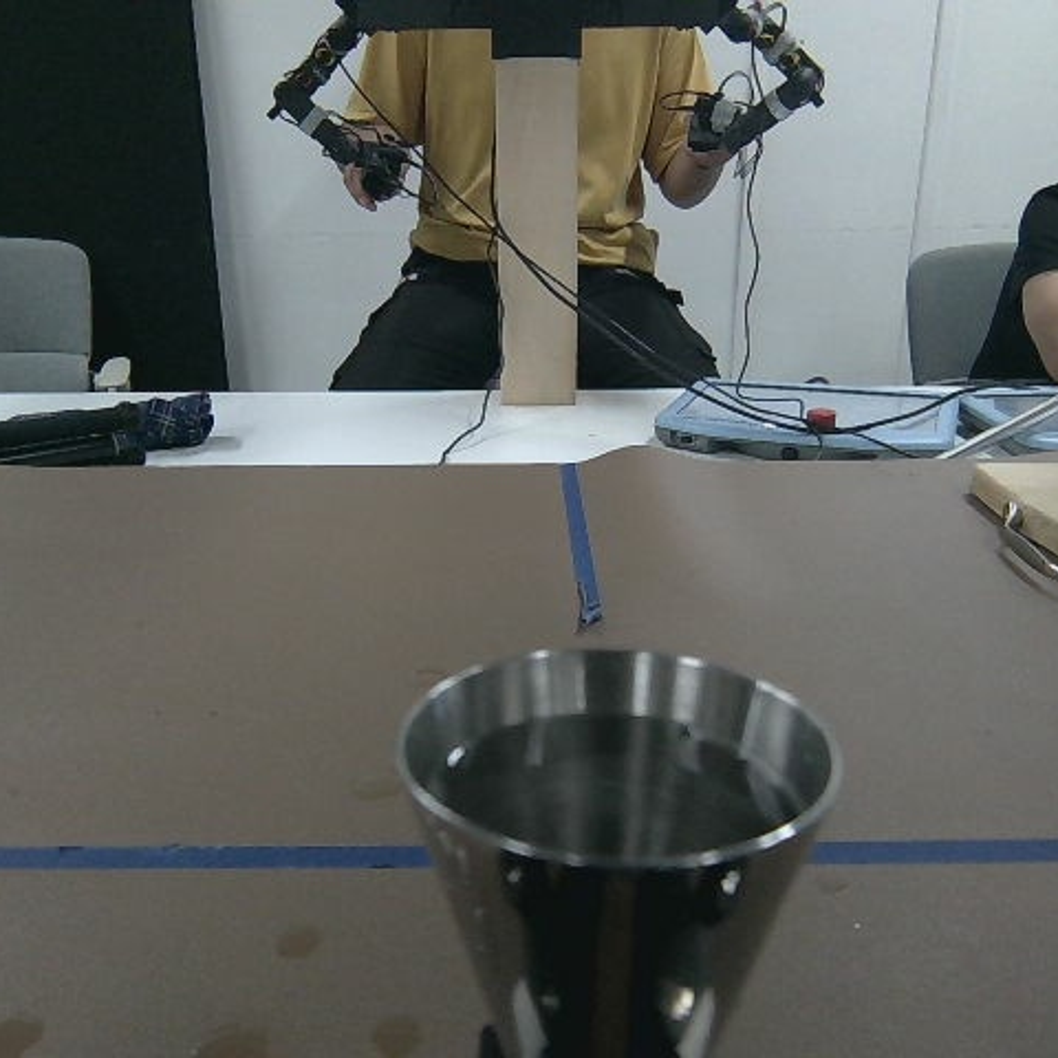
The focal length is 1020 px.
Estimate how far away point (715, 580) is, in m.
0.49
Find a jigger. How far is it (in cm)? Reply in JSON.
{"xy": [613, 902], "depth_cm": 16.3}
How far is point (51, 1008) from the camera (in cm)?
24.8
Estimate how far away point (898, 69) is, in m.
2.33
